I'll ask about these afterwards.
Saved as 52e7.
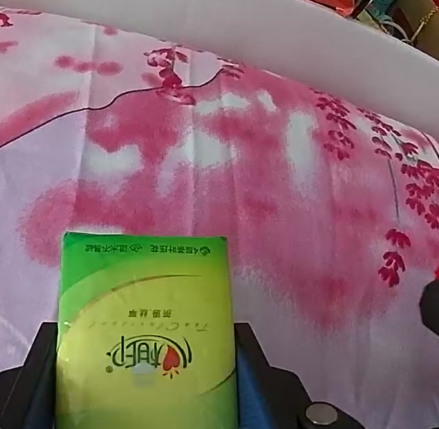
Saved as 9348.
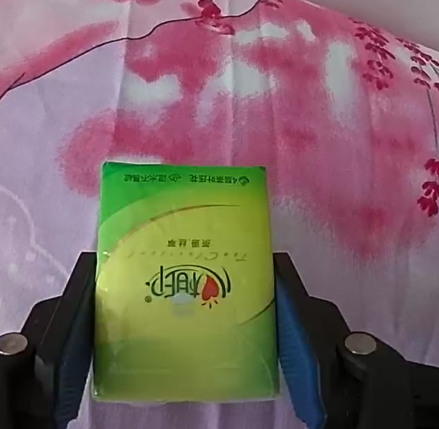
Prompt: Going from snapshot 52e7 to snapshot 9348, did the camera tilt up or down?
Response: Down

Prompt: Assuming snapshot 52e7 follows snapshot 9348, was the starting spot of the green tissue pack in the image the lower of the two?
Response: No

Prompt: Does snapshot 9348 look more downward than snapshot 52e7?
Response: Yes

